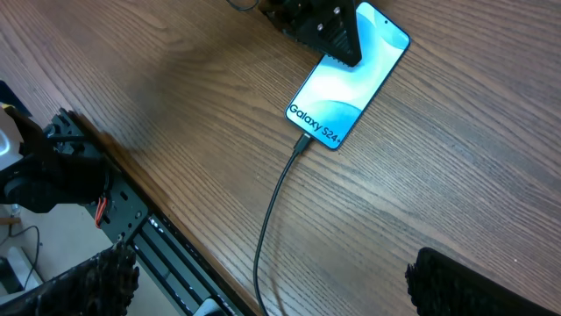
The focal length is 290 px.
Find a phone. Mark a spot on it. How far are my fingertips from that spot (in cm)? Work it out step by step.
Where the fingertips would meet: pixel (277, 261), depth ≈ 9.5 cm
Phone: pixel (339, 88), depth ≈ 33.4 cm
Ahead = object depth − fingertip depth = 33.4 − 9.5 = 23.9 cm
Right of the fingertips ≈ 7.2 cm
Down from the fingertips ≈ -11.5 cm
Straight-line distance = √(ahead² + right² + down²) = √(23.9² + 7.2² + (-11.5)²) = 27.5 cm
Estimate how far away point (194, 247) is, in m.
0.365
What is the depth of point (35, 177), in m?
0.286
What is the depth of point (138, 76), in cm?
43.9
